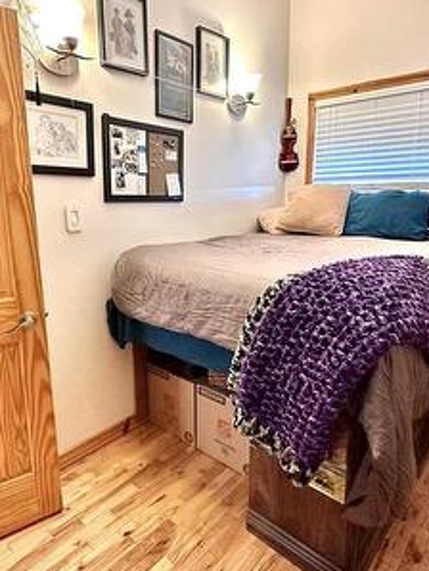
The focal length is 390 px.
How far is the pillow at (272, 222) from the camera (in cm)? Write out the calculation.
Endpoints: (273, 207), (273, 234)
Actual size ≈ 19.5 cm
Apparent size = 234 - 207 = 27 px
Distance = focal length · actual size / apparent size = 390 · 19.5 / 27 = 281.7 cm
